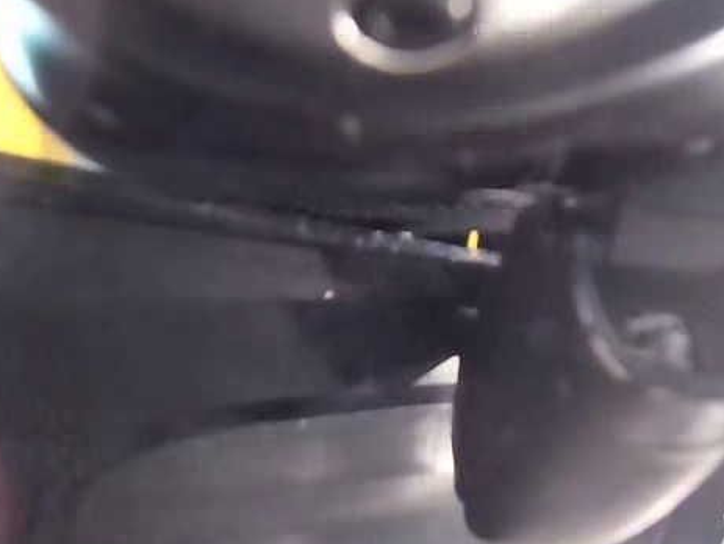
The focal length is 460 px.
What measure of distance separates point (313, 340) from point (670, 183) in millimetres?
58

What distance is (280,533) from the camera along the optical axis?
89mm

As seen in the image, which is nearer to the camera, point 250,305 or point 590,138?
point 590,138

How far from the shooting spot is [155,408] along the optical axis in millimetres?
81

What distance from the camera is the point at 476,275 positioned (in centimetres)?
8.6

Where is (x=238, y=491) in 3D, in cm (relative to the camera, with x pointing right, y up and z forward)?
(-2.4, -4.2, 8.6)

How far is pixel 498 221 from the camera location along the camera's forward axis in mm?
71

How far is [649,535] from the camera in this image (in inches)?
5.40

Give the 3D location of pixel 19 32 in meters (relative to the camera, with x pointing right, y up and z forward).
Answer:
(-0.033, 0.023, 0.051)

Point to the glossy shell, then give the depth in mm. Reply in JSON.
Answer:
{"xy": [316, 513], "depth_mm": 90}

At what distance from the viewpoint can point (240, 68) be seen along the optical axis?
4.9 centimetres

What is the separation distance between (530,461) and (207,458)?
58mm

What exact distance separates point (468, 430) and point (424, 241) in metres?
0.04

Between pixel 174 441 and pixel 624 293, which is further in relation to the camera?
pixel 174 441

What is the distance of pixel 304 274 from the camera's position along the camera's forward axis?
0.273ft

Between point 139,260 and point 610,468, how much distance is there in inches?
2.90

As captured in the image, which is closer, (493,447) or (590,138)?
(590,138)

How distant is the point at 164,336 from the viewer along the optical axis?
7.8 centimetres
